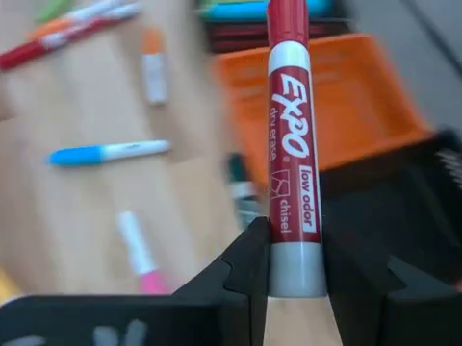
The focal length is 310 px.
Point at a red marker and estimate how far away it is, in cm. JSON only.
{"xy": [293, 144], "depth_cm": 10.4}
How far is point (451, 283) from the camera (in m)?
0.231
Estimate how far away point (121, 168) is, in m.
0.254
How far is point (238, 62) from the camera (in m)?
0.252
